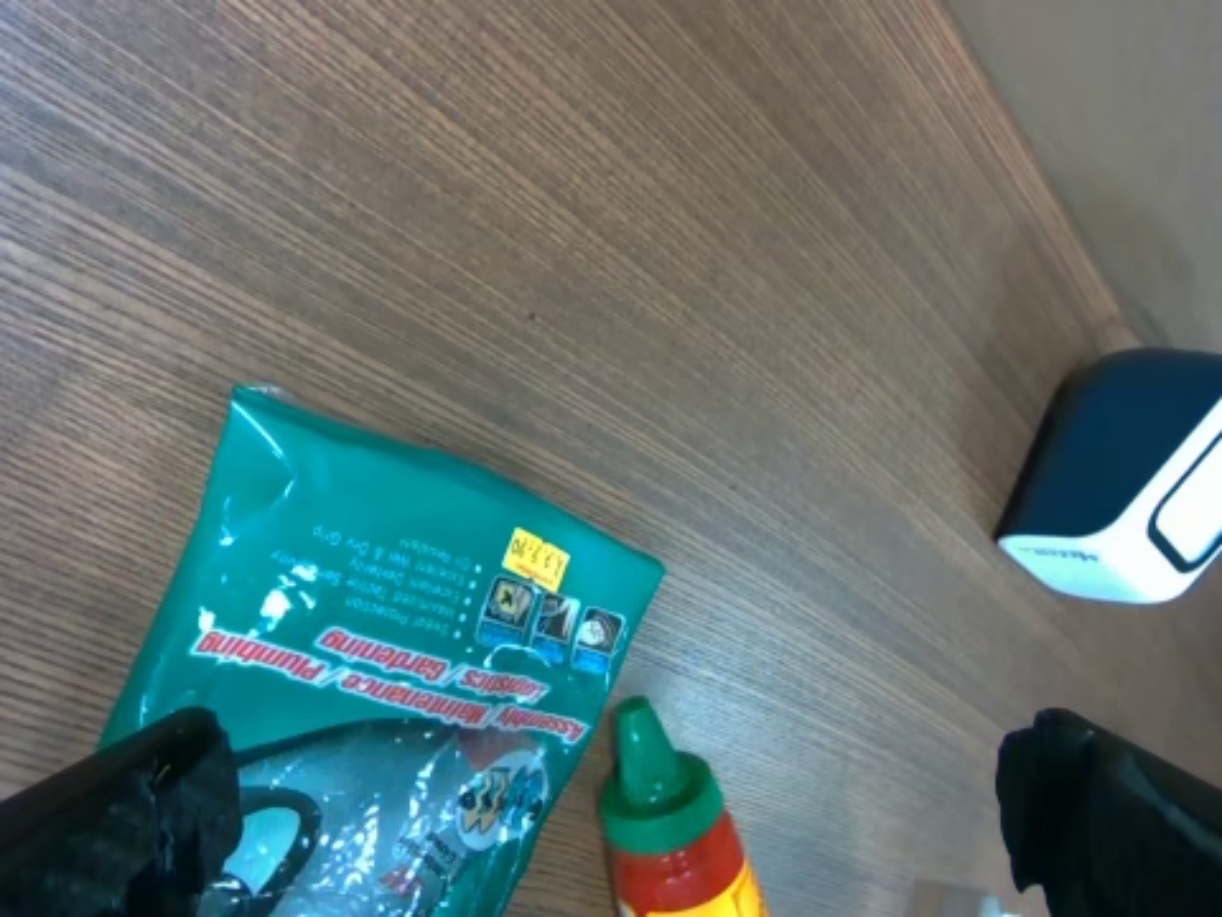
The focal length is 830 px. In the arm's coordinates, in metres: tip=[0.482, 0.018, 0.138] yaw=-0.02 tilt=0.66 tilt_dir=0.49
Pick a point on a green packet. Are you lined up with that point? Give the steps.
Green packet: pixel (400, 620)
Where the gripper would land, going straight down: (320, 524)
Offset right in the image ≈ 0.019 m
Offset up in the image ≈ -0.028 m
Image right, in the arm's axes = (cos(yaw), sin(yaw)) = (cos(-0.02), sin(-0.02)) = (1.000, -0.020)
Image up, in the arm's axes = (-sin(yaw), cos(yaw)) = (0.020, 1.000)
Move = offset right * image right + offset up * image up = 0.019 * (1.000, -0.020) + (-0.028) * (0.020, 1.000) = (0.018, -0.028) m
New position = tip + move = (0.482, 0.018) + (0.018, -0.028) = (0.500, -0.010) m
Distance to move = sqrt(0.018^2 + (-0.028)^2) = 0.033 m
Lined up (within 0.02 m)? 0.033 >= 0.02, so no
